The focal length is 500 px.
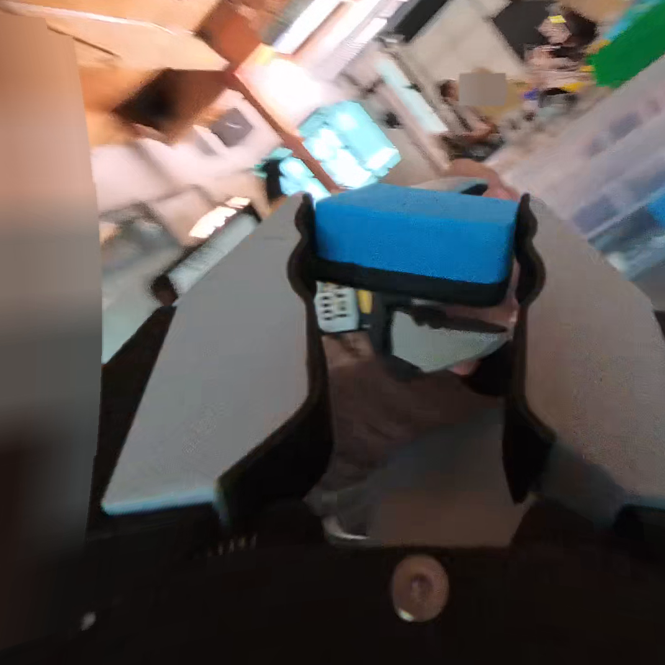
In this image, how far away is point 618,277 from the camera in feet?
0.30

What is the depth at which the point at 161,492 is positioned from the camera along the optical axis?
0.233 feet

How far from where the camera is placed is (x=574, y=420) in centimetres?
7.0

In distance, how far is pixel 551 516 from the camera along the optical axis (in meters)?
0.06

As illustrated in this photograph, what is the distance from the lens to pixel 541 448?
0.07m

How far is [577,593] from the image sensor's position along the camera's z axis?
0.05m

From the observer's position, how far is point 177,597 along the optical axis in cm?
5.8

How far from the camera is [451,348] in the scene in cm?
20.0

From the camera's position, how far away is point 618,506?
0.06m
